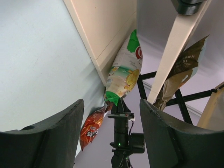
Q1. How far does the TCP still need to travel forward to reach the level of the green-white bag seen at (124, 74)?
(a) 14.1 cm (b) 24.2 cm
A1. b

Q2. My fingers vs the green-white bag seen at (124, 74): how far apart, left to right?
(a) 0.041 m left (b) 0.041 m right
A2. b

